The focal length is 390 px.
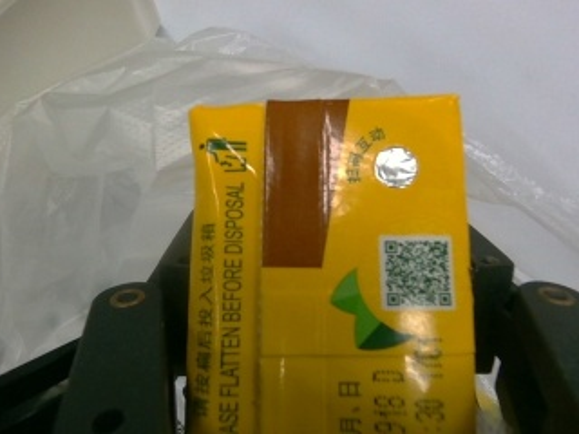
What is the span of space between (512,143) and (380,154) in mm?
126

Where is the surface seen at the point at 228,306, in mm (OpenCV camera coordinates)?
(-10, 15, 66)

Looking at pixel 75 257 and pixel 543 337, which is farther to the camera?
pixel 75 257

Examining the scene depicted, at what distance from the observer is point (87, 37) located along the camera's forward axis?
4.83 inches

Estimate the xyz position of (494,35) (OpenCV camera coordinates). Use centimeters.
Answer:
(9.0, -8.0, 17.0)

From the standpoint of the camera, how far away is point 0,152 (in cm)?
10.8

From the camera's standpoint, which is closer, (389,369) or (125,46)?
(389,369)

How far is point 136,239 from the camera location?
0.519 feet

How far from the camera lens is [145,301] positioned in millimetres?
71

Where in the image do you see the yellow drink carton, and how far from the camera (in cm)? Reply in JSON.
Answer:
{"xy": [330, 272], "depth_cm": 6.5}

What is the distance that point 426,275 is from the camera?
64 millimetres

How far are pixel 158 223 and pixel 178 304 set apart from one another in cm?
9.0

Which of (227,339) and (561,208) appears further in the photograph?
(561,208)

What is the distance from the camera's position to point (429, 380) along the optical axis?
0.062 m

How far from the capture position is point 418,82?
168mm

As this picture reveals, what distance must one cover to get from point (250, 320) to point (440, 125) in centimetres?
4.6

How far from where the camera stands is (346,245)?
0.212 feet

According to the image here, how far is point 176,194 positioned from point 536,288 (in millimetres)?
128
